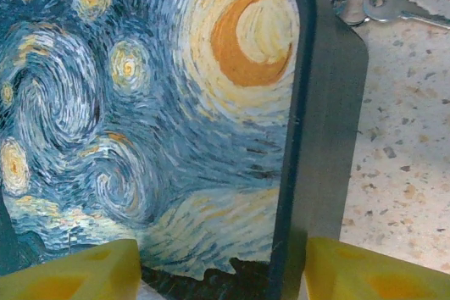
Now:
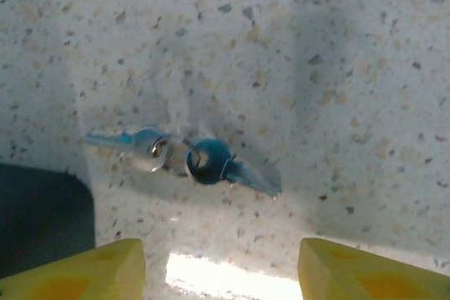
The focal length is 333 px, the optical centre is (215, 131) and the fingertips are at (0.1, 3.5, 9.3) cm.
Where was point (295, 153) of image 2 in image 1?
out of view
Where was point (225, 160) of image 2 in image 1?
[399, 2]
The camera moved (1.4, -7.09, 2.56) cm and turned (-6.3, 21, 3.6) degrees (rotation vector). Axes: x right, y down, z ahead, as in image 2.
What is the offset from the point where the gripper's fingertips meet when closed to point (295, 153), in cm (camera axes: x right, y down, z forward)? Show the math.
Same point in image 1: out of view, so can't triangulate
Depth ≈ 9.8 cm
Right of the camera = (x − centre x) × depth ÷ focal length = (295 − 215) × 9.8 ÷ 333 = 2.4 cm
Down from the camera = (y − centre y) × depth ÷ focal length = (153 − 131) × 9.8 ÷ 333 = 0.6 cm
Offset = (right, down, depth) − fingertips = (2.4, 0.6, 9.8) − (0.1, 3.5, 9.3) = (2.3, -2.9, 0.5) cm
Between the fingers? no
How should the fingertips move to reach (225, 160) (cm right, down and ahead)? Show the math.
Same point in image 1: (399, 2)
Lens distortion: small
With the camera's turn undone = (399, 2) rotated by (6.3, -21, -3.6) degrees = (258, -31)
Shift in y = -31 − 160 = -191 px
Pixels from centre = -31 − 131 = -162 px
Depth = (focal length × move down − pixels from centre × move ahead) ÷ shift = (333 × (-7.09) − (-162) × 2.56) ÷ (-191) = (-2360.97 − (-414.72)) ÷ (-191) = -1946.25 ÷ (-191) = 10.2 cm
Right of the camera = (x − centre x) × depth ÷ focal length = (225 − 215) × 10.2 ÷ 333 = 0.3 cm
Down from the camera = (y − centre y) × depth ÷ focal length = (160 − 131) × 10.2 ÷ 333 = 0.9 cm
Offset = (right, down, depth) − fingertips = (0.3, 0.9, 10.2) − (0.1, 3.5, 9.3) = (0.2, -2.6, 0.9) cm
Between the fingers? no
